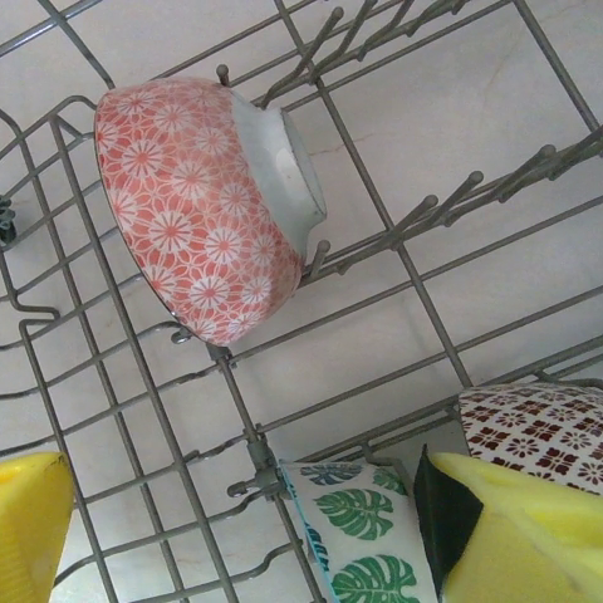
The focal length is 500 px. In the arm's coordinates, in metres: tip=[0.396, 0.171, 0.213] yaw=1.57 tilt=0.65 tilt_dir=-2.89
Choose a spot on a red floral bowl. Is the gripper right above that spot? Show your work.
Red floral bowl: at (206, 212)
Where the gripper would land: (307, 417)
Offset right in the image ≈ -0.024 m
Offset up in the image ≈ 0.073 m
Image right, in the arm's axes = (cos(yaw), sin(yaw)) = (cos(1.57), sin(1.57)) = (0.001, 1.000)
Image up, in the arm's axes = (-sin(yaw), cos(yaw)) = (-1.000, 0.001)
Move = offset right × image right + offset up × image up = -0.024 × (0.001, 1.000) + 0.073 × (-1.000, 0.001) = (-0.073, -0.024) m
New position = tip + move = (0.396, 0.171) + (-0.073, -0.024) = (0.323, 0.147) m
Length of the move = √((-0.073)² + (-0.024)²) = 0.077 m
Lined up (within 0.02 m)? 0.077 ≥ 0.02, so no
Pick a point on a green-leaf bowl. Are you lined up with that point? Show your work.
Green-leaf bowl: at (352, 539)
Where the gripper would land: (307, 417)
Offset right in the image ≈ 0.020 m
Offset up in the image ≈ -0.033 m
Image right, in the arm's axes = (cos(yaw), sin(yaw)) = (cos(1.57), sin(1.57)) = (0.001, 1.000)
Image up, in the arm's axes = (-sin(yaw), cos(yaw)) = (-1.000, 0.001)
Move = offset right × image right + offset up × image up = 0.020 × (0.001, 1.000) + (-0.033) × (-1.000, 0.001) = (0.033, 0.020) m
New position = tip + move = (0.396, 0.171) + (0.033, 0.020) = (0.429, 0.191) m
Length of the move = √(0.033² + 0.020²) = 0.039 m
Lined up (within 0.02 m)? 0.039 ≥ 0.02, so no
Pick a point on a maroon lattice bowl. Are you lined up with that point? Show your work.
Maroon lattice bowl: at (545, 440)
Where the gripper would land: (307, 417)
Offset right in the image ≈ 0.082 m
Offset up in the image ≈ 0.000 m
Image right, in the arm's axes = (cos(yaw), sin(yaw)) = (cos(1.57), sin(1.57)) = (0.001, 1.000)
Image up, in the arm's axes = (-sin(yaw), cos(yaw)) = (-1.000, 0.001)
Move = offset right × image right + offset up × image up = 0.082 × (0.001, 1.000) + 0.000 × (-1.000, 0.001) = (0.000, 0.082) m
New position = tip + move = (0.396, 0.171) + (0.000, 0.082) = (0.396, 0.253) m
Length of the move = √(0.000² + 0.082²) = 0.082 m
Lined up (within 0.02 m)? 0.082 ≥ 0.02, so no
